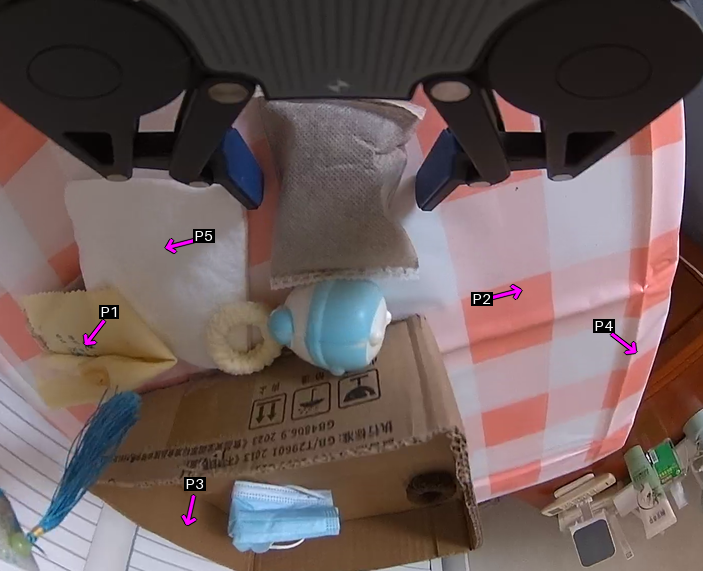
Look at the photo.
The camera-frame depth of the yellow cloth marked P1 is 18.8 centimeters.
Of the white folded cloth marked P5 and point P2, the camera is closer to the white folded cloth marked P5.
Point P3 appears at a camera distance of 26.7 centimeters.
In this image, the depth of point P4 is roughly 21.8 centimeters.
